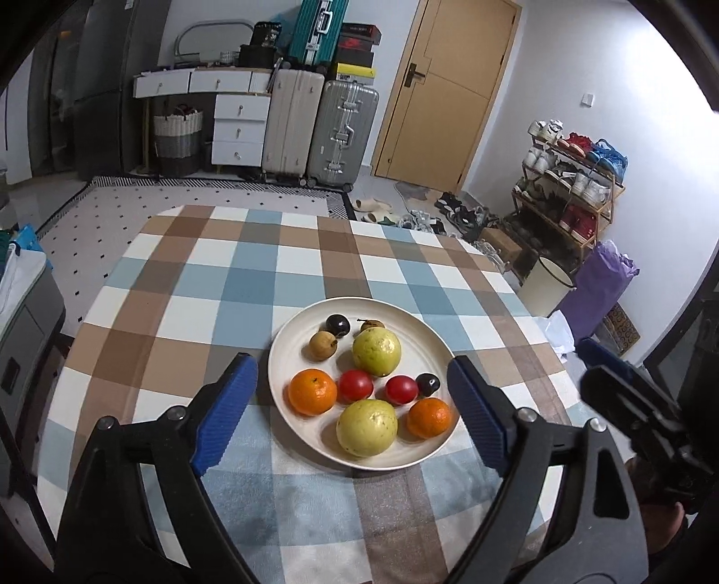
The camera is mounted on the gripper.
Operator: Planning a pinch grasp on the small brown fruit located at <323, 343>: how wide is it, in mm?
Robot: 29 mm
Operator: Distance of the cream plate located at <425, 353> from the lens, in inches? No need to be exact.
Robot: 12 in
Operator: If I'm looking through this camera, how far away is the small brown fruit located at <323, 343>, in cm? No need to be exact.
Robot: 26 cm
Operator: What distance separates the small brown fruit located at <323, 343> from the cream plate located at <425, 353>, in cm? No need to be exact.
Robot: 13 cm
